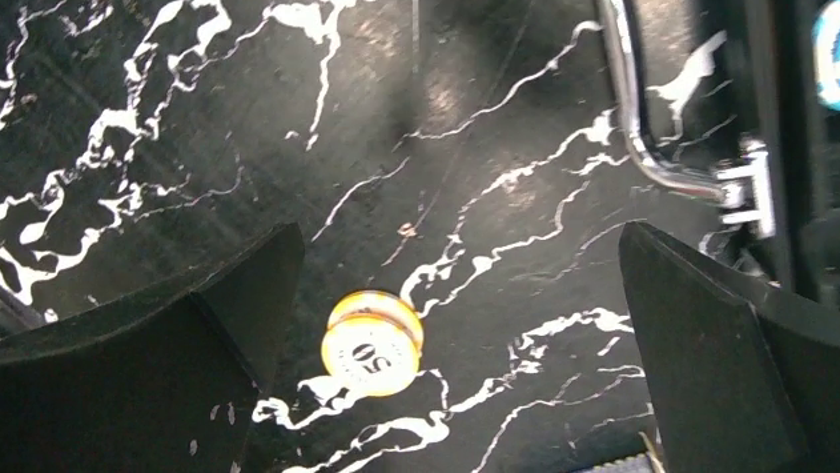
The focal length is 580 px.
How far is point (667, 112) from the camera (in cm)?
19.9
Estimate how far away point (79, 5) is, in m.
0.204
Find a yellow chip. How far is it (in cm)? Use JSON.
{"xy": [369, 352], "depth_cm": 23.6}
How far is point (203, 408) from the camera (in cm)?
9.4
